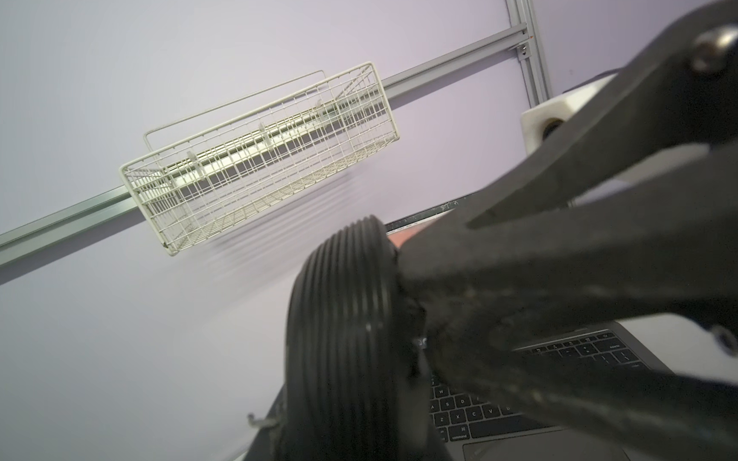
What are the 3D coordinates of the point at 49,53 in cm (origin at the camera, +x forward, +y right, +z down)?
(31.3, -37.9, -19.7)

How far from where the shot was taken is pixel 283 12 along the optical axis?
409mm

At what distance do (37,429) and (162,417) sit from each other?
0.466 feet

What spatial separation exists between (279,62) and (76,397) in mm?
518

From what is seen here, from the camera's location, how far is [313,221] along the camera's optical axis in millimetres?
472

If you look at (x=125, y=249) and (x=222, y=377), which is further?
(x=222, y=377)

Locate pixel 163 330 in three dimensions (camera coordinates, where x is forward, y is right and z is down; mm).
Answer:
(399, -298, 135)

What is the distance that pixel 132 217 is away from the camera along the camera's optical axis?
1.209 ft

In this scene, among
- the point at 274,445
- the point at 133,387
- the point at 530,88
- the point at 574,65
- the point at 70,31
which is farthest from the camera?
the point at 530,88

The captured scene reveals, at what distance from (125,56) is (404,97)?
40.6 centimetres

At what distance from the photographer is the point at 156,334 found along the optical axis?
396 mm

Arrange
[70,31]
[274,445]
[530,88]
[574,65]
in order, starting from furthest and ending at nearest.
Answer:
[530,88] > [574,65] > [70,31] > [274,445]

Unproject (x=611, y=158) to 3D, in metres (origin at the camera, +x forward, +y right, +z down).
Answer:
(0.062, 0.049, -0.014)

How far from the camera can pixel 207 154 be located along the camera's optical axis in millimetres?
375

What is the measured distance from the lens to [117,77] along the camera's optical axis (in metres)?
0.340

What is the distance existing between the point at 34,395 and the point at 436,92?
0.735m

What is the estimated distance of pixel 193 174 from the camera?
0.371 metres

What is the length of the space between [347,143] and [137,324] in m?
0.392

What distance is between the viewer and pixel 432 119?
21.25 inches

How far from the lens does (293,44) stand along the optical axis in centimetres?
41.8

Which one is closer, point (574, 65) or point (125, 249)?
point (125, 249)

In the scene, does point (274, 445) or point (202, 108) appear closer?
point (274, 445)

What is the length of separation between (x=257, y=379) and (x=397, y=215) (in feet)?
1.150
